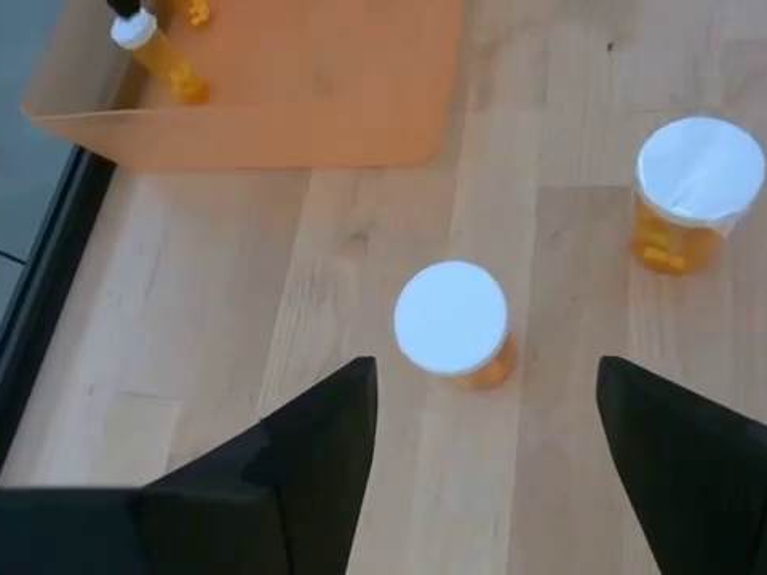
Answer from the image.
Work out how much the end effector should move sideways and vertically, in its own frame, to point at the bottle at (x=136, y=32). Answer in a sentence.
It's 195 mm to the left and 97 mm up in the gripper's frame.
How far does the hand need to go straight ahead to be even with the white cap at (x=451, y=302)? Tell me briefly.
89 mm forward.
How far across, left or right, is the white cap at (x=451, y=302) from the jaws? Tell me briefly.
Looks like 8 mm to the left.
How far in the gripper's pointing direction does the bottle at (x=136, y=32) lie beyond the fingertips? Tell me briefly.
245 mm or so.
